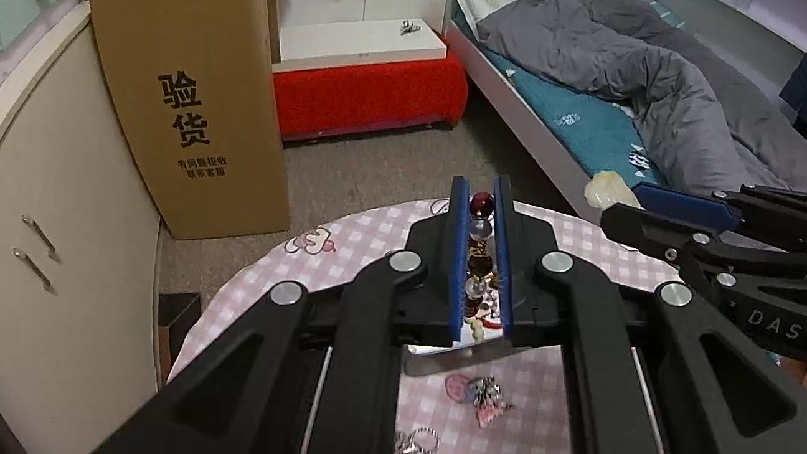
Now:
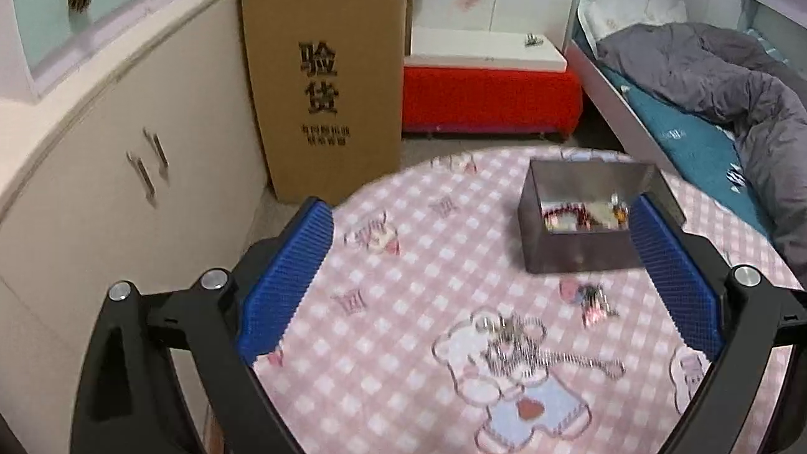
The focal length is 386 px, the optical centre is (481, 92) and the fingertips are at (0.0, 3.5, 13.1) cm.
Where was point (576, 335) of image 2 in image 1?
[472, 437]
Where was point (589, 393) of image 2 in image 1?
out of view
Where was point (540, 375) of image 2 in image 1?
out of view
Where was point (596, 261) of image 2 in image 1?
[483, 352]
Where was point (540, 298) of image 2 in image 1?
[426, 402]
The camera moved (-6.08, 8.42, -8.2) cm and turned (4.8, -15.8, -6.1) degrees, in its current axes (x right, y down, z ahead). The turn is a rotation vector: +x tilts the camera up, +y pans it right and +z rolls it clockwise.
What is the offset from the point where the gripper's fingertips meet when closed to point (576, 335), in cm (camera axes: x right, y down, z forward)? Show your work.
Same point in image 1: (472, 437)
Lens distortion: too large to triangulate
Depth ~ 26.6 cm
Right of the camera ~ 7.9 cm
Down from the camera ~ 20.3 cm
From the fingertips = (right, down, depth) - fingertips = (7.9, 20.3, 26.6) - (0.0, 3.5, 13.1) = (7.9, 16.8, 13.5) cm
Would the fingertips close on that exact spot? no
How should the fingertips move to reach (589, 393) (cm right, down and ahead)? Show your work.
Same point in image 1: out of view, so can't triangulate
Depth ~ 21.8 cm
Right of the camera ~ 8.3 cm
Down from the camera ~ 23.0 cm
From the fingertips = (right, down, depth) - fingertips = (8.3, 23.0, 21.8) - (0.0, 3.5, 13.1) = (8.3, 19.5, 8.7) cm
Would the fingertips close on that exact spot? no
